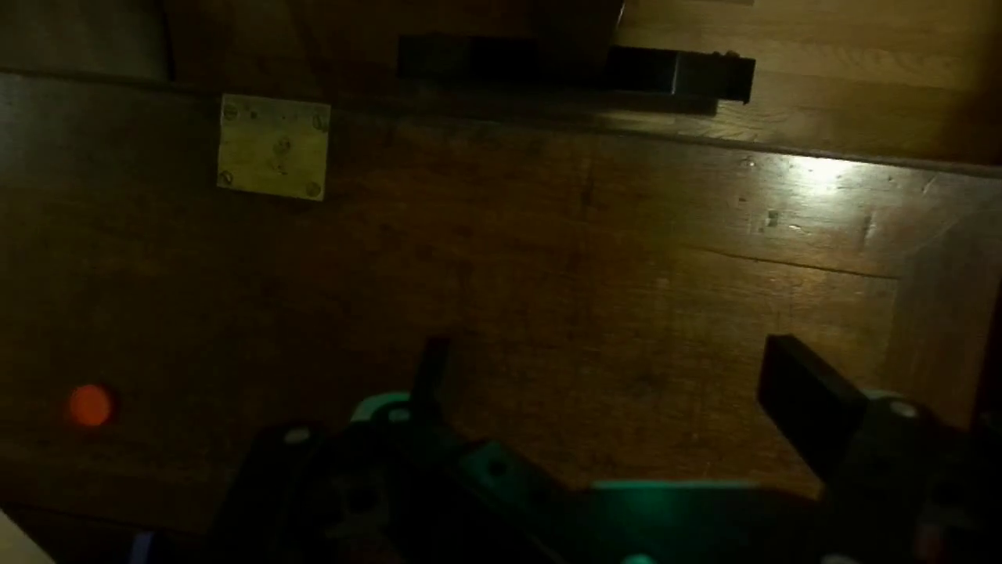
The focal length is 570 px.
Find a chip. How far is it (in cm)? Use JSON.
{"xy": [91, 406], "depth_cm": 43.6}
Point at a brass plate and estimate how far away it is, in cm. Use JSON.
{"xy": [274, 146], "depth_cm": 40.4}
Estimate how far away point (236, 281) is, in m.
0.417
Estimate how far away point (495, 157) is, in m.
0.393
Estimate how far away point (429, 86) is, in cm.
112.0
